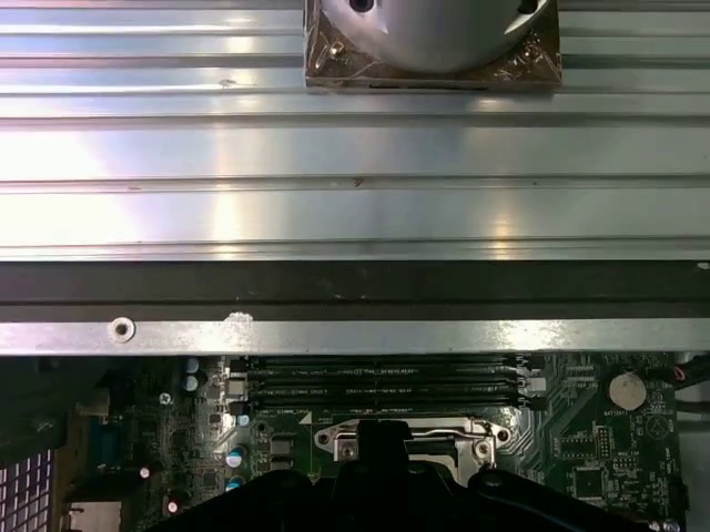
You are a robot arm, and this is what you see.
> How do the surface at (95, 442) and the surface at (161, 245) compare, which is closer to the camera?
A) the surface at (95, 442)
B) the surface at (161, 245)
A) the surface at (95, 442)
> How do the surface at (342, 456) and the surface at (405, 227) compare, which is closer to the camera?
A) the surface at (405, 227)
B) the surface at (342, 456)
B) the surface at (342, 456)
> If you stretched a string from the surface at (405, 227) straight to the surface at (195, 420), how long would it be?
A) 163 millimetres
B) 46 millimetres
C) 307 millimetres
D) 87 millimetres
A) 163 millimetres
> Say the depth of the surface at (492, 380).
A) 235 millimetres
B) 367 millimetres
A) 235 millimetres
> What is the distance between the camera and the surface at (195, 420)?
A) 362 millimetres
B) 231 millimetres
B) 231 millimetres
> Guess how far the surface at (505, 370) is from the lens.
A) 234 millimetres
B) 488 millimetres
A) 234 millimetres
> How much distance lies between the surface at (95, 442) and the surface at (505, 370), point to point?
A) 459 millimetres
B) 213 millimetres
B) 213 millimetres
